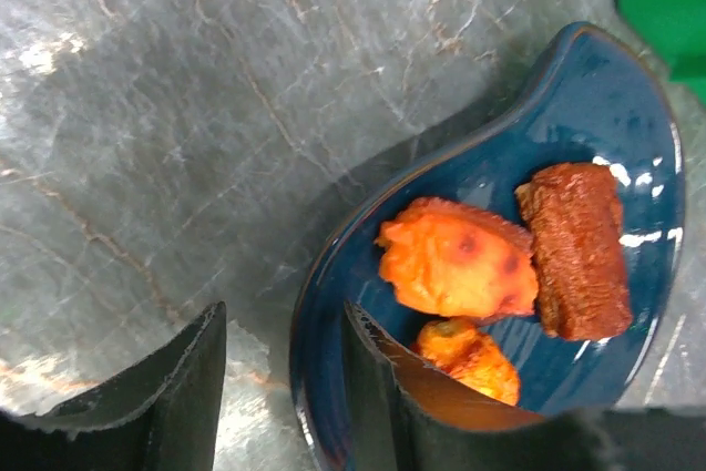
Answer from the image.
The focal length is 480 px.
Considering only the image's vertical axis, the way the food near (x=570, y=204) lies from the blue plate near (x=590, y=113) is down.
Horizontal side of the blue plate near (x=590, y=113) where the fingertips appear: left
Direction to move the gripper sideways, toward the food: right.
